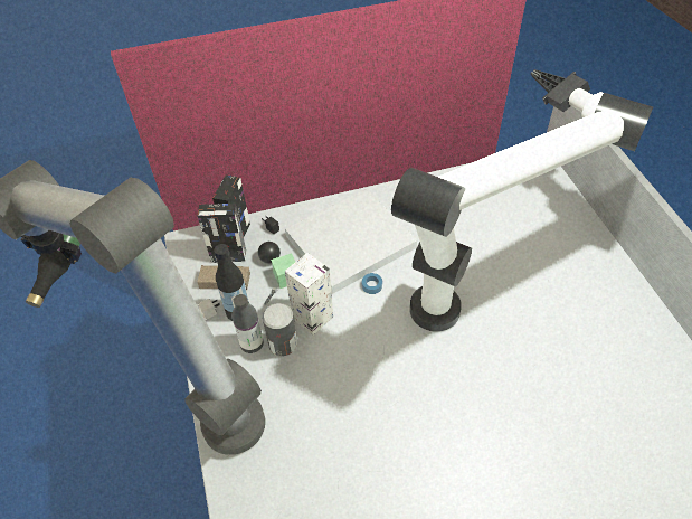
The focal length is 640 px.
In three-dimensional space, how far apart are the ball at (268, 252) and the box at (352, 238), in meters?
Looks like 0.22 metres.
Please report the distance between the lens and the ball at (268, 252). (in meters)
1.59 metres.
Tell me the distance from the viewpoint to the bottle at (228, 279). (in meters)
About 1.41 metres from the camera.
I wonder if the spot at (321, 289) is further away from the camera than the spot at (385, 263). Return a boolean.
False
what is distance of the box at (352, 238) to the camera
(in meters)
The camera is 1.64 metres from the box at (352, 238).
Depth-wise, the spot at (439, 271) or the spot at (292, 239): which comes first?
Closer: the spot at (439, 271)
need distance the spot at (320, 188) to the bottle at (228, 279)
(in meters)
Close to 0.83 metres.
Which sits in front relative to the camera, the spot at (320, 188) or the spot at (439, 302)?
The spot at (439, 302), I think.
